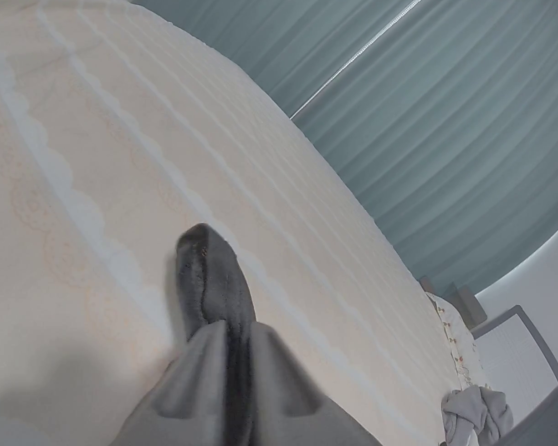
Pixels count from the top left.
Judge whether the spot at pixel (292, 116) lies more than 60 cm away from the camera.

Yep

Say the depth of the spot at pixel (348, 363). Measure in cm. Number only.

19.2

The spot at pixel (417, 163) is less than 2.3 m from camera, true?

Yep

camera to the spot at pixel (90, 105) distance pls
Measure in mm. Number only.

119

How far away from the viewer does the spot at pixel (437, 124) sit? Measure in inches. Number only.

44.5

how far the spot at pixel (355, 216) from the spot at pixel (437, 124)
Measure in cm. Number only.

93.2

